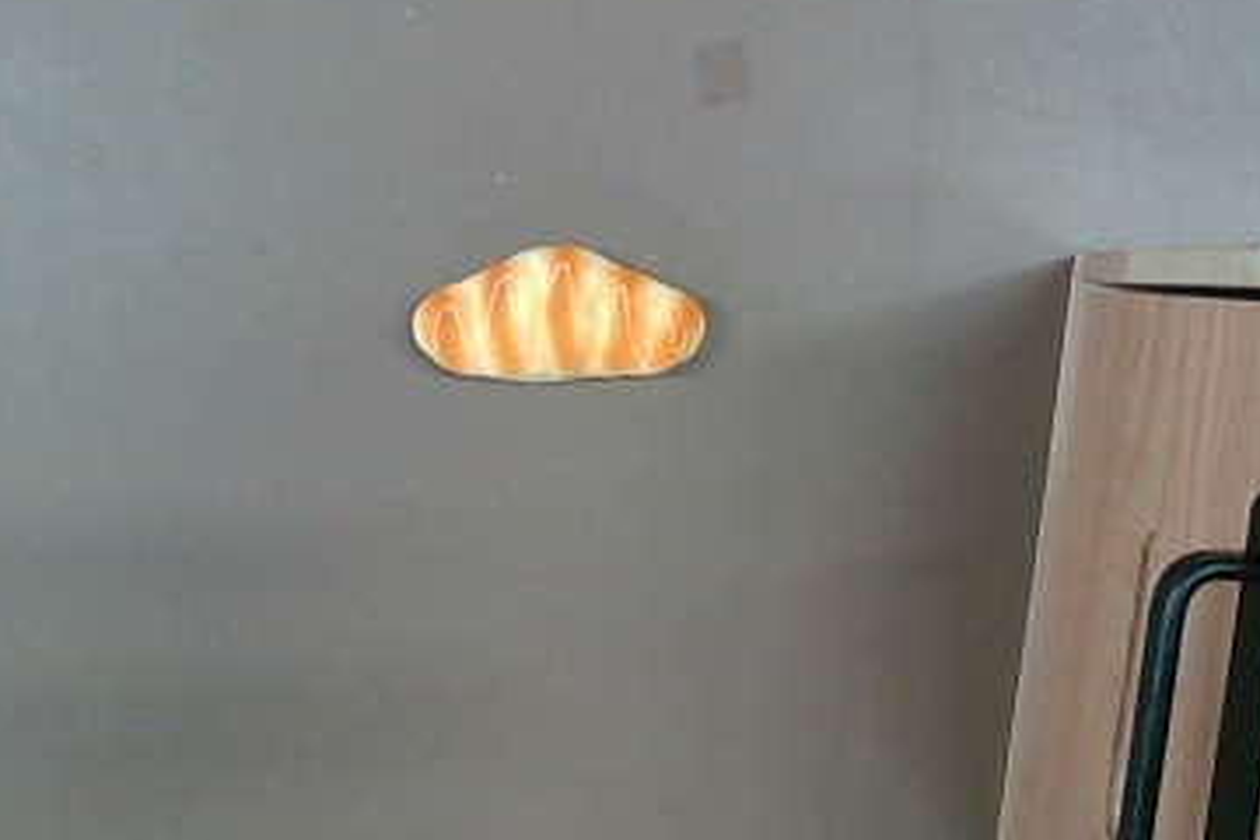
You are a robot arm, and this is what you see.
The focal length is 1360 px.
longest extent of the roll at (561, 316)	14 cm.
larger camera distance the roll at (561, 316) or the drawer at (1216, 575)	The roll.
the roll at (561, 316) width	6 cm.
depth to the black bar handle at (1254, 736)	40 cm.
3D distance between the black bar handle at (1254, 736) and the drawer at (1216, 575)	5 cm.
